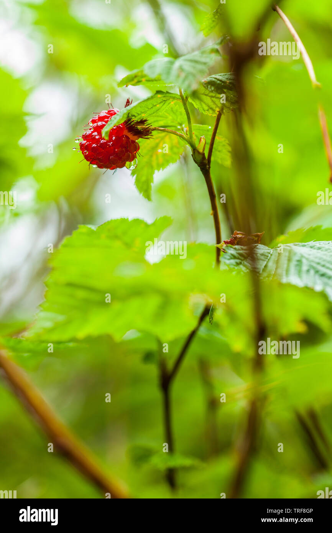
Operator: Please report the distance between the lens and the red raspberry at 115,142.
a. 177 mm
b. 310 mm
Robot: a
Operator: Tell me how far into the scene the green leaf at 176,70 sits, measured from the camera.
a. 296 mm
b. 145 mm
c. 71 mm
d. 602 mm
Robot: b
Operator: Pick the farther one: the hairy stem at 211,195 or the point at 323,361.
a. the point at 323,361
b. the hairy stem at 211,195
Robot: a
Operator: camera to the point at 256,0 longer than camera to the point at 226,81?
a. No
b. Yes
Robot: b
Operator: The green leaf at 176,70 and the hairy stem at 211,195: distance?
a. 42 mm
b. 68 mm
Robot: a
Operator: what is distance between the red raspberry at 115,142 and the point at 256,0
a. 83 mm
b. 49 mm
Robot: a
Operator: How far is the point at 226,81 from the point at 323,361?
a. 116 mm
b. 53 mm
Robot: a
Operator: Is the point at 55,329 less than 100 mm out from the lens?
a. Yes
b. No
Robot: b
